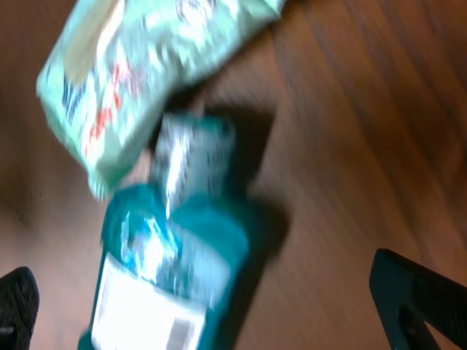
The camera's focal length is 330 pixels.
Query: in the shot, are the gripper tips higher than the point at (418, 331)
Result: yes
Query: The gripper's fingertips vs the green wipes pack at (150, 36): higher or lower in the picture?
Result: lower
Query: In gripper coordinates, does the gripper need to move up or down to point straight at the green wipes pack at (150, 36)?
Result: up
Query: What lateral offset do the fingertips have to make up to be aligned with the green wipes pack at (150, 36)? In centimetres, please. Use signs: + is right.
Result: -1.7
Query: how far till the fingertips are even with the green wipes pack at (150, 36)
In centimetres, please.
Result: 6.4
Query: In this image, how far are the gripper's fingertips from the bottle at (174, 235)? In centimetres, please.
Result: 4.5
